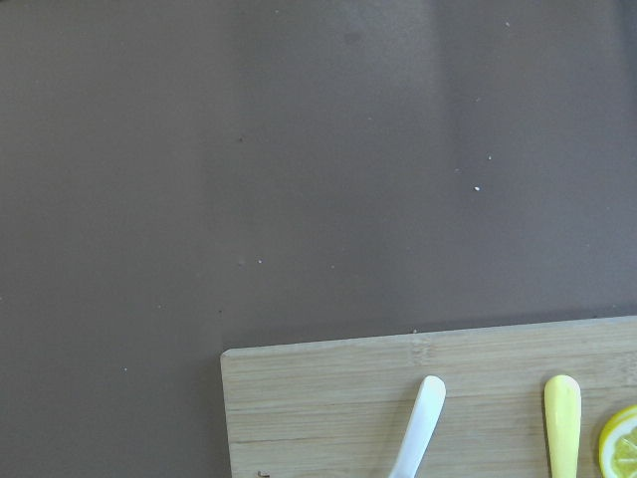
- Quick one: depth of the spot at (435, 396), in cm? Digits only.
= 30.0
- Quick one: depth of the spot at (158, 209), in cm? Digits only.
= 36.0
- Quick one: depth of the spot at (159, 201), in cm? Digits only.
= 36.1
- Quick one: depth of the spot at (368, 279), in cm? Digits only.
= 33.5
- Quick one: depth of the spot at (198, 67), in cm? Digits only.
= 35.9
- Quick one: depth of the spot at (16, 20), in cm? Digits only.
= 38.4
